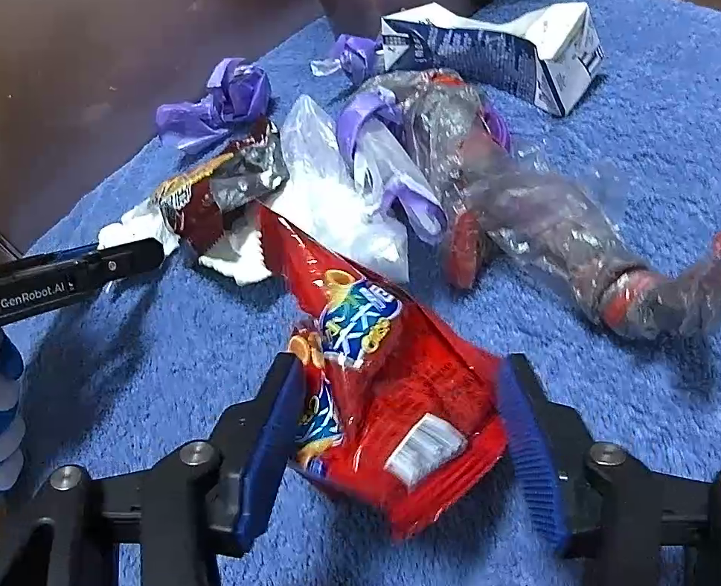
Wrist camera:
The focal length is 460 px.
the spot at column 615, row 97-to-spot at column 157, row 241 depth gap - 6.0 centimetres
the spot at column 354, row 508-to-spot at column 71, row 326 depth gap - 13.7 centimetres
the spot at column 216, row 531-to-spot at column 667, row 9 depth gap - 15.6 centimetres
